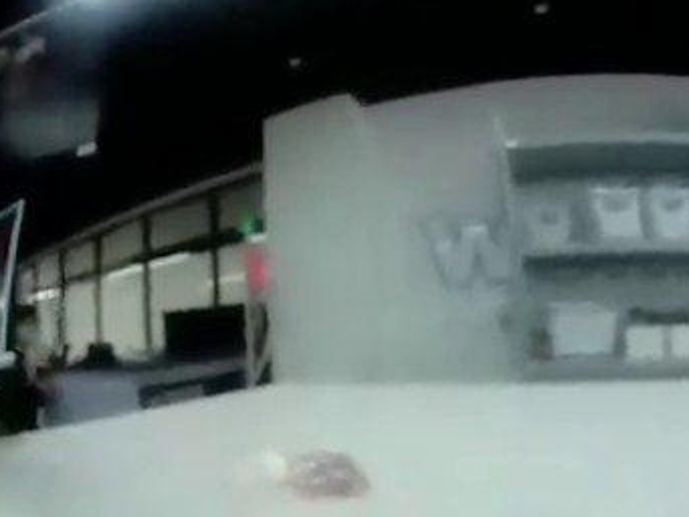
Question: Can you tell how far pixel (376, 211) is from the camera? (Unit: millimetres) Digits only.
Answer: 2856

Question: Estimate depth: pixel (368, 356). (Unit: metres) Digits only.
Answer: 2.677

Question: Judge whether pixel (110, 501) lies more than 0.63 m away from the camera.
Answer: no

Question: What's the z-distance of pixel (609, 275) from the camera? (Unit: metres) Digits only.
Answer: 2.301

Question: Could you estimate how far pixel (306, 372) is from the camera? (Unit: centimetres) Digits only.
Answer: 275.4

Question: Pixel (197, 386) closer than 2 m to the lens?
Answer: no

